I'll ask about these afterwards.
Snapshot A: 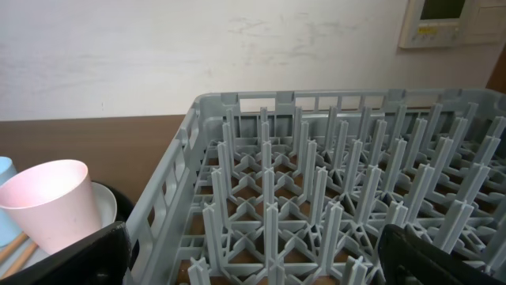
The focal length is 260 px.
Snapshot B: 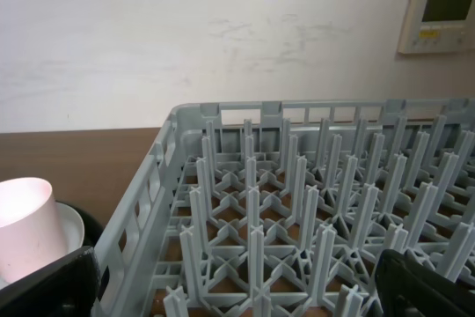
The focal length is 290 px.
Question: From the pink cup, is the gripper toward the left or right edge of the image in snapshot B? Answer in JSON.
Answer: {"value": "right"}

